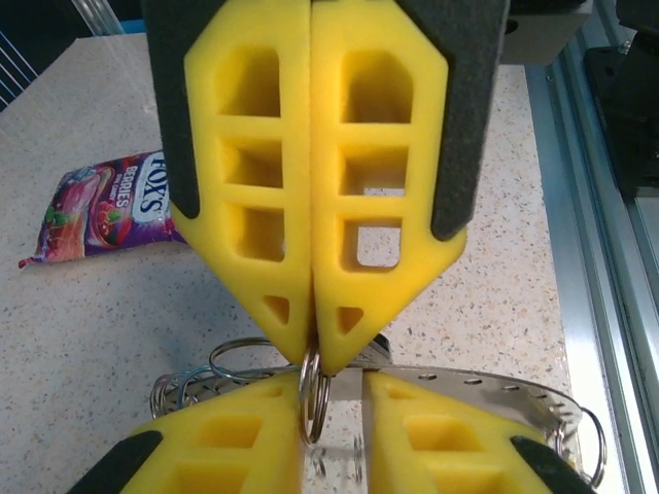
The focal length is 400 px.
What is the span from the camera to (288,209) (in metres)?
0.065

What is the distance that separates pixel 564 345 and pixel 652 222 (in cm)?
12.6

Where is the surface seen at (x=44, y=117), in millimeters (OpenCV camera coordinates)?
(-392, -177, 545)

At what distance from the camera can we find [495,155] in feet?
1.164

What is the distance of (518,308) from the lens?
0.270 metres

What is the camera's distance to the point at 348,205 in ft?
0.207

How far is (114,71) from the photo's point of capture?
590mm

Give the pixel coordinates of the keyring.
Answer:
(304, 398)

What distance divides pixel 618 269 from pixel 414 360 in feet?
0.521

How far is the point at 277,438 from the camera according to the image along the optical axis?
0.207 ft

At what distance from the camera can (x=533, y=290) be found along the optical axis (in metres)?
0.275

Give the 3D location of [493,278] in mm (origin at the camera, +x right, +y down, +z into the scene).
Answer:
(118, 23, 286)

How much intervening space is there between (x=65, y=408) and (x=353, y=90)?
12.92 inches

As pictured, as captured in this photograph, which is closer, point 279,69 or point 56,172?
point 279,69

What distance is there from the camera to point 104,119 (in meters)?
0.513

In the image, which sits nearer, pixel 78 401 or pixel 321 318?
pixel 321 318

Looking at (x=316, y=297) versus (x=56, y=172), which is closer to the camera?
(x=316, y=297)

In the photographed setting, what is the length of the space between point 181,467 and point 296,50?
0.205 feet
